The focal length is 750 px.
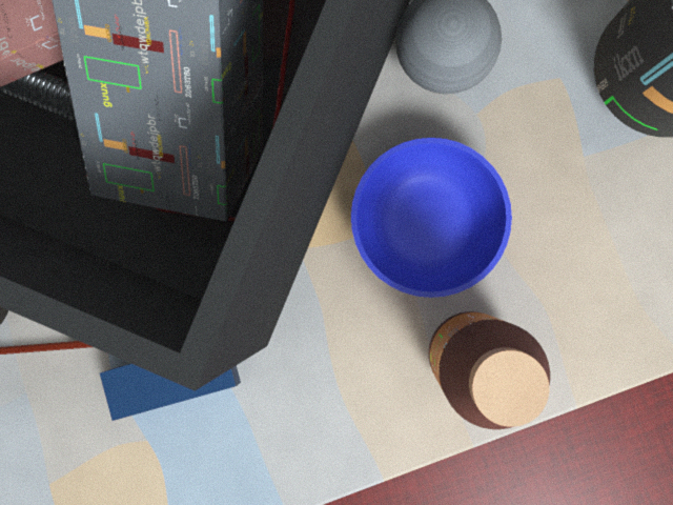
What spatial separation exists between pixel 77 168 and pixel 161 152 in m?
0.11

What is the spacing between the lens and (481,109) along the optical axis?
0.43 meters

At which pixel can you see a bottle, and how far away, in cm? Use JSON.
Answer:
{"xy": [490, 370], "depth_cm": 29.9}

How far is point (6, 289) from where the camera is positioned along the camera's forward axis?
10.72 inches

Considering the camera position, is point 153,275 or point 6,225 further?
point 153,275

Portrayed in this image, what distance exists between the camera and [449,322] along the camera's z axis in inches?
15.95

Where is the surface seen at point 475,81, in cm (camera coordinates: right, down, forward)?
(7.4, -9.1, 40.0)

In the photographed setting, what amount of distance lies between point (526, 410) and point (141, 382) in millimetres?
225

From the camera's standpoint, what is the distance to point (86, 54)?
330 millimetres

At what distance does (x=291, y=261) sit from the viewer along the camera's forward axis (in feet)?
1.27

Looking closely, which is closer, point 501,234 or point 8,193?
point 501,234

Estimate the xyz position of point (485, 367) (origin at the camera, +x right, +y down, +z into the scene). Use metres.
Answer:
(0.059, 0.046, 0.299)

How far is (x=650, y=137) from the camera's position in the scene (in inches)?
16.82

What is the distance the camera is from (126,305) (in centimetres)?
31.9

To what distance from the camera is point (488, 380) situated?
0.30m

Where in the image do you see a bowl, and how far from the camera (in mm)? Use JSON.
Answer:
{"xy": [431, 217], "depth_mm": 429}

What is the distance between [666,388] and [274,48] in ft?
3.10

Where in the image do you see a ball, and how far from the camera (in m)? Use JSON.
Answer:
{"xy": [448, 43], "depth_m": 0.381}

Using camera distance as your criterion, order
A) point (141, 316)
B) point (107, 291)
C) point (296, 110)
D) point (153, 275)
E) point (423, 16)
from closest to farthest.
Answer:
point (296, 110) → point (141, 316) → point (107, 291) → point (423, 16) → point (153, 275)
